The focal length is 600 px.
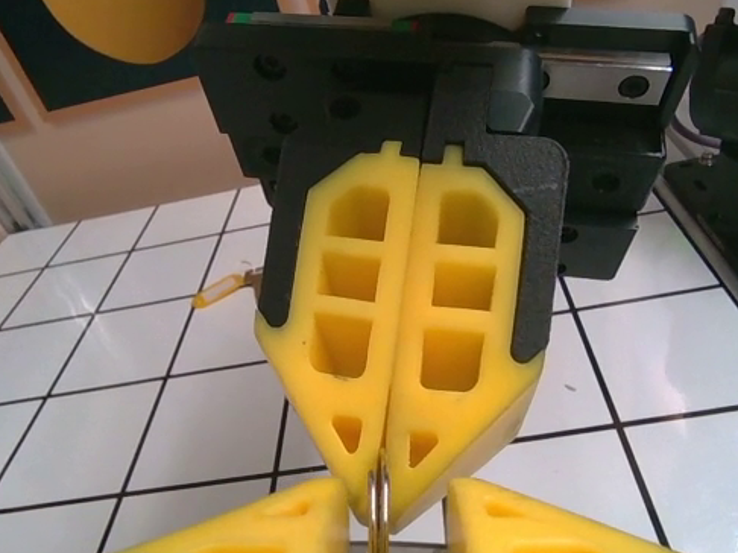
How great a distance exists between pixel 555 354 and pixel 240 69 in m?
0.305

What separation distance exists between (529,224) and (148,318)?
0.471 meters

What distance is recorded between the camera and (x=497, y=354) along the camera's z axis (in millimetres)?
100

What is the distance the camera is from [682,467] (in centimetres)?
29.8

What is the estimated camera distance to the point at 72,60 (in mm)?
692

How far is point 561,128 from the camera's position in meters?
0.137

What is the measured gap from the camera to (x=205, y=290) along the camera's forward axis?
1.703 ft

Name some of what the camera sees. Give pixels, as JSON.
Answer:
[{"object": "small silver split ring", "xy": [380, 535]}]

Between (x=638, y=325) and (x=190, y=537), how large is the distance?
366 mm

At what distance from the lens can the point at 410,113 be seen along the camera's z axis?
0.384 ft

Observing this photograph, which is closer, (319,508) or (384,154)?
(319,508)

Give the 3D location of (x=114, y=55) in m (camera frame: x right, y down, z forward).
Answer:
(-0.287, -0.249, 0.688)

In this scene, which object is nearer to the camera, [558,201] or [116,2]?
[558,201]

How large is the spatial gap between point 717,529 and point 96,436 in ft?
1.250

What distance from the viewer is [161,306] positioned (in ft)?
1.741

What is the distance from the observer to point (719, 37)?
352mm

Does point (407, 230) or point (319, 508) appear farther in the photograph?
point (407, 230)

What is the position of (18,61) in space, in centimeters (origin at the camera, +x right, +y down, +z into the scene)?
(-39.8, -24.4, 69.5)
